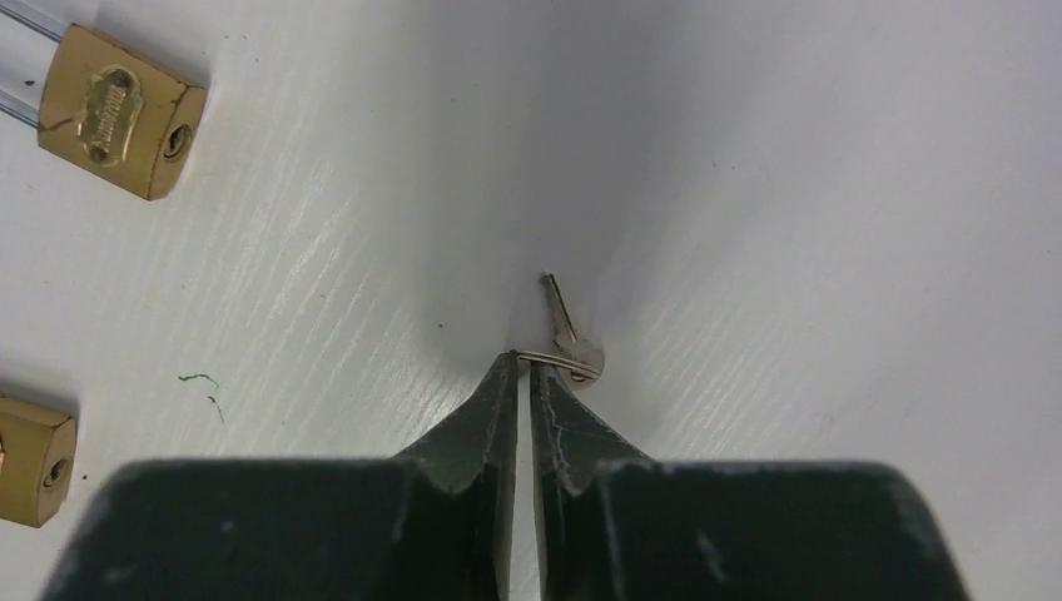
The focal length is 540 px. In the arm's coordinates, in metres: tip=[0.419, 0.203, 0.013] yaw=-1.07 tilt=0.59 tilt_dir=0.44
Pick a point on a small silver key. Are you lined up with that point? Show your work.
Small silver key: pixel (559, 312)
Spot straight below the gripper: (522, 357)
Error right in the picture ≈ 0.011 m
Error up in the picture ≈ 0.013 m
Picture right, in the arm's axes = (cos(yaw), sin(yaw)) = (cos(-1.07), sin(-1.07)) = (0.480, -0.877)
Picture up, in the arm's axes = (-sin(yaw), cos(yaw)) = (0.877, 0.480)
Move = error right · picture right + error up · picture up = 0.011 · (0.480, -0.877) + 0.013 · (0.877, 0.480) = (0.017, -0.003) m
New position = tip + move = (0.419, 0.203) + (0.017, -0.003) = (0.436, 0.200) m
Distance to move = √(0.017² + (-0.003)²) = 0.017 m
Lined up (within 0.02 m)? 0.017 < 0.02, so yes
